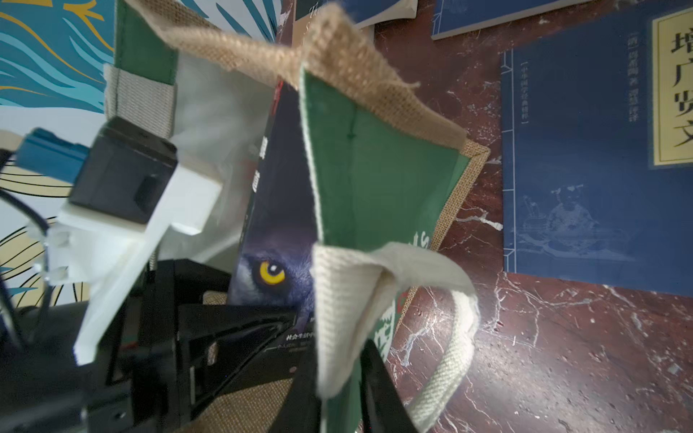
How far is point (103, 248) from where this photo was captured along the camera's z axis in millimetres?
105

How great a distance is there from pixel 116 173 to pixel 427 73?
28.5 centimetres

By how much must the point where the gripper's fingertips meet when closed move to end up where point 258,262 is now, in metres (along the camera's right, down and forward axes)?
(-0.045, -0.026, 0.038)

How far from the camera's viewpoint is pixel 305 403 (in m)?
0.064

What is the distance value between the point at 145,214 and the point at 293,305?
0.300 ft

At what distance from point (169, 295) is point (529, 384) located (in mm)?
294

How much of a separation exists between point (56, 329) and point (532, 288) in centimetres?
31.7

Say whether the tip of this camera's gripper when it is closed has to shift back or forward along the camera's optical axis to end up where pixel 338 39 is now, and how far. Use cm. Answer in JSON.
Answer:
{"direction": "back", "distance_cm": 4.1}

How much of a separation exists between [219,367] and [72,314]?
0.244ft

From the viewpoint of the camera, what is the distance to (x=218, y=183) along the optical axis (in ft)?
0.353

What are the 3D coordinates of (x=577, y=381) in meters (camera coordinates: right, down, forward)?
(0.193, 0.128, 0.198)

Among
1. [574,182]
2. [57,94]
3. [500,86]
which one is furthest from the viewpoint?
[57,94]

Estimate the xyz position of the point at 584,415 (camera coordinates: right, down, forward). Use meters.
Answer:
(0.197, 0.152, 0.195)

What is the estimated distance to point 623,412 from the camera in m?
0.183

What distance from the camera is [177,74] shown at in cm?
17.3

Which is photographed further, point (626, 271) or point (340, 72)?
point (626, 271)

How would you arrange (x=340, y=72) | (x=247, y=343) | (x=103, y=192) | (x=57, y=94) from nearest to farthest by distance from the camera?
(x=340, y=72) < (x=103, y=192) < (x=247, y=343) < (x=57, y=94)

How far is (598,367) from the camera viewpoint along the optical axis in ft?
0.624

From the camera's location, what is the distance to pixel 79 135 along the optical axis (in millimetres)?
345

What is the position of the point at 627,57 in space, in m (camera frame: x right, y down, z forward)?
(0.203, -0.102, 0.171)

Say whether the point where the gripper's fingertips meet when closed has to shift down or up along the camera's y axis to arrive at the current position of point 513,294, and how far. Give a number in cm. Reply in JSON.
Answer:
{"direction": "down", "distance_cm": 2.0}

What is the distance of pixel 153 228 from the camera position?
0.101 meters

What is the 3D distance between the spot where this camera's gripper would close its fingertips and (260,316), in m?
0.066

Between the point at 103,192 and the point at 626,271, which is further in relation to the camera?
the point at 626,271

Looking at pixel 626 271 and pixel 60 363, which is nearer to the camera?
pixel 60 363

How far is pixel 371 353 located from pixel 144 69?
211mm

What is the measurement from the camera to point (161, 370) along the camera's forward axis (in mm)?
113
